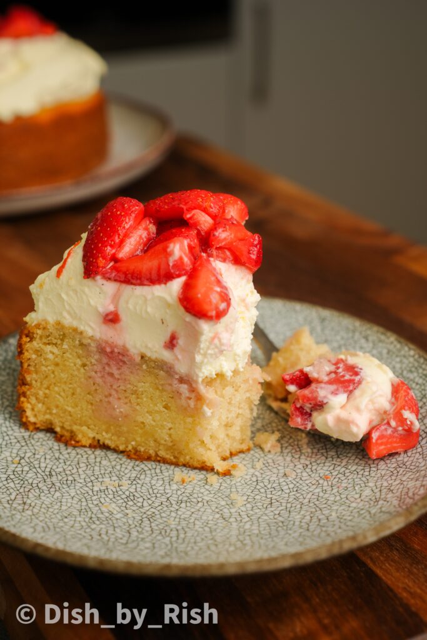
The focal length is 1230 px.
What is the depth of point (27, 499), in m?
0.455
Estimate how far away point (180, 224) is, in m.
0.488
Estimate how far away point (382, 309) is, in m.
0.615
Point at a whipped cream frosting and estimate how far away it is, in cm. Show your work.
Pixel: (152, 316)
Edge pixels: (30, 289), (249, 337)
Size in pixels = sqrt((249 - 30)^2 + (337 - 289)^2) = 224 px
Actual size: about 8.7 cm
Distance from the camera = focal length * actual size / size in pixels = 1230 * 8.7 / 224 = 47.8 cm
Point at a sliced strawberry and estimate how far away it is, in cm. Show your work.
Pixel: (155, 264)
Edge pixels: (102, 277), (193, 252)
Size in pixels = sqrt((193 - 102)^2 + (277 - 252)^2) = 94 px
Actual size: about 3.6 cm
Distance from the camera = focal length * actual size / size in pixels = 1230 * 3.6 / 94 = 47.1 cm
